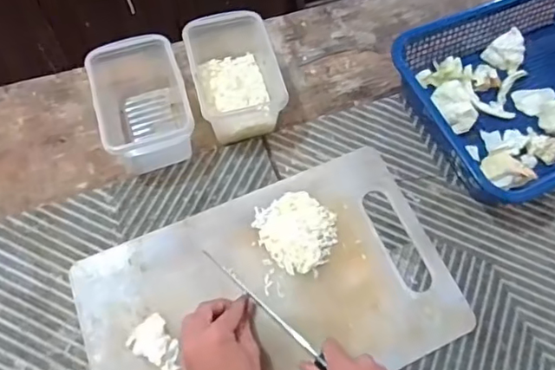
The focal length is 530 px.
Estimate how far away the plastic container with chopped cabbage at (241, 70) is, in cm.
69.1
